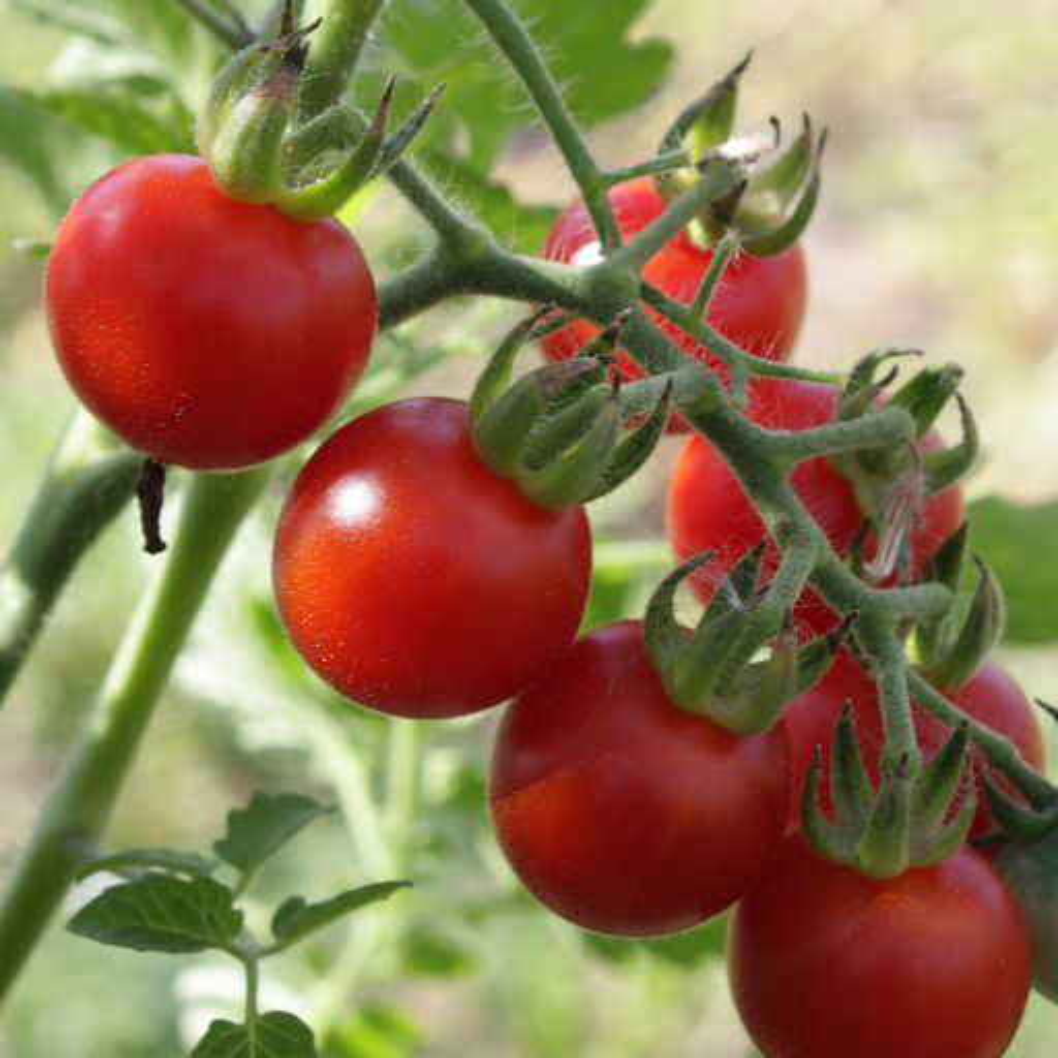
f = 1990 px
Query: Answer this for the image: the green leaf at pixel <162, 914> closer to the camera than the cherry tomato at pixel <203, 317>? Answer yes or no.
Result: no
Query: Answer this for the image: the tomato cluster at pixel <519, 585> closer to the camera than the surface at <54, 527>? Answer yes or no.
Result: yes
Query: Depth reading at the green calyx at pixel <288, 145>? Reply in plain English.
Result: Estimated at 16.9 cm.
Query: Estimate the distance that separates the green leaf at pixel <162, 914> and the tomato cluster at pixel <519, 585>. Reply in plain English.
Result: Approximately 5.2 cm.
Query: Give me the range from the camera to the surface at <354, 447>. Reply in plain English.
Result: Somewhere near 17.7 cm.
Query: How far does the camera sit from the surface at <459, 629>? Reply in plain English.
Result: Depth: 17.2 cm.
Query: Checking: how far is the surface at <513, 839> from my camera right now? Reply in plain English.
Result: Depth: 18.5 cm.
Query: If I drew a straight line from the green calyx at pixel <288, 145> to the cherry tomato at pixel <203, 317>, how long would it be? Reply in plain English.
Result: My estimate is 1.7 cm.
